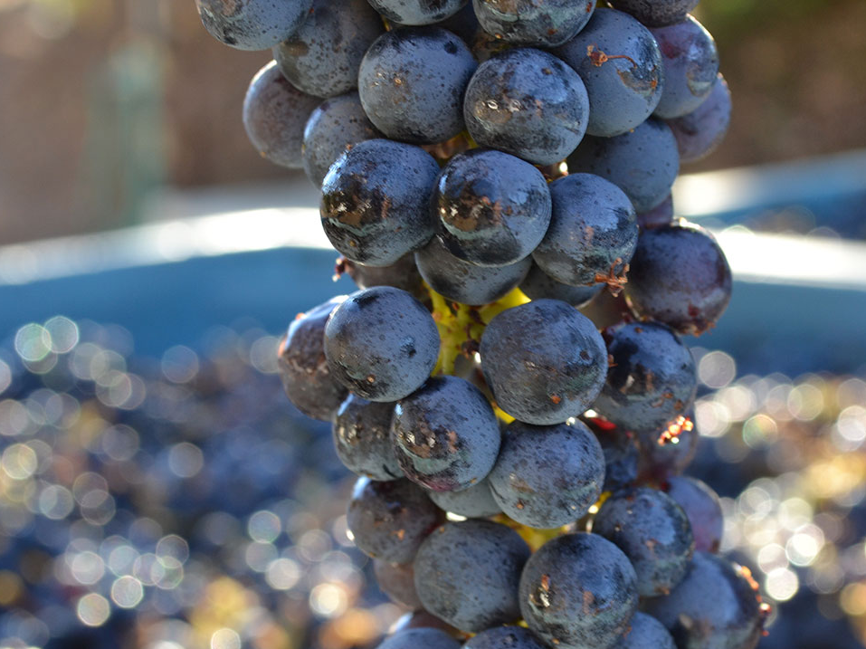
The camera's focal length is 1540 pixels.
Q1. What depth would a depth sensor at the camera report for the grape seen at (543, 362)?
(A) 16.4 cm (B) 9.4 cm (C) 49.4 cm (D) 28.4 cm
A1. A

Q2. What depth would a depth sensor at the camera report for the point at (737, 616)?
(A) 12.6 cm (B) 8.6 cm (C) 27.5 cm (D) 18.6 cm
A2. D

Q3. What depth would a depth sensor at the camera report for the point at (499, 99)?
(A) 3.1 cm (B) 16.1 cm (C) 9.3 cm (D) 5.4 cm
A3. B

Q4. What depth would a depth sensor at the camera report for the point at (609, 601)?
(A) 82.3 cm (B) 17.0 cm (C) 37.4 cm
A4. B

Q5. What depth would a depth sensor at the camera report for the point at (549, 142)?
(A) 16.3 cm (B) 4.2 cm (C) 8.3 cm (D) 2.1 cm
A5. A

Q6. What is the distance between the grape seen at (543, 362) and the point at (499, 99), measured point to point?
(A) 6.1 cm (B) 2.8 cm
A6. B

